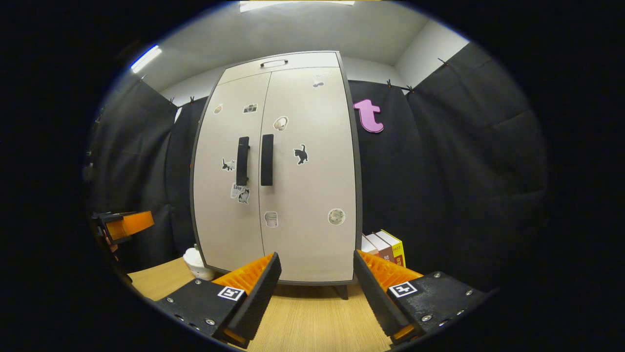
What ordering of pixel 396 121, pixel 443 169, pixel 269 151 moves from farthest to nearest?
1. pixel 396 121
2. pixel 443 169
3. pixel 269 151

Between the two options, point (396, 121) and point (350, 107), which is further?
point (396, 121)

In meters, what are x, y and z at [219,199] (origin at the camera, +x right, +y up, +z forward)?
(-0.286, -0.068, 0.410)

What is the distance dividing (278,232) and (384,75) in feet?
6.892

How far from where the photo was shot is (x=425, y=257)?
0.682 m

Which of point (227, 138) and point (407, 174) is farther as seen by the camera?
point (407, 174)

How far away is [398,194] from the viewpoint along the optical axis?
802 millimetres

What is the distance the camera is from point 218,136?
0.428 meters

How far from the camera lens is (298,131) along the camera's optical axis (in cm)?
41.4

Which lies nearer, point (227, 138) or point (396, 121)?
point (227, 138)

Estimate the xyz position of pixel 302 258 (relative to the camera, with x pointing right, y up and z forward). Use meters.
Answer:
(-0.031, -0.251, 0.389)

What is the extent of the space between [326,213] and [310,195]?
0.224 ft

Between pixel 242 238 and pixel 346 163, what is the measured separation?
0.386 metres

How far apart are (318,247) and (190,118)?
1392mm

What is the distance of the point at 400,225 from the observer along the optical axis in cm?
77.0

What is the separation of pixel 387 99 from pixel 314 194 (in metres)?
1.017

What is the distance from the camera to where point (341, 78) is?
0.426 m

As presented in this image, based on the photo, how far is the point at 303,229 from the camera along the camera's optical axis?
1.295 ft

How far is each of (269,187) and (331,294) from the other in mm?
503

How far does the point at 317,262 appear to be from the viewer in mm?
386

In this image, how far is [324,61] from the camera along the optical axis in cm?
44.0

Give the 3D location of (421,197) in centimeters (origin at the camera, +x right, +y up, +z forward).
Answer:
(64.1, -11.7, 75.9)

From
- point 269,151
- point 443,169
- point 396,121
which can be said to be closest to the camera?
point 269,151
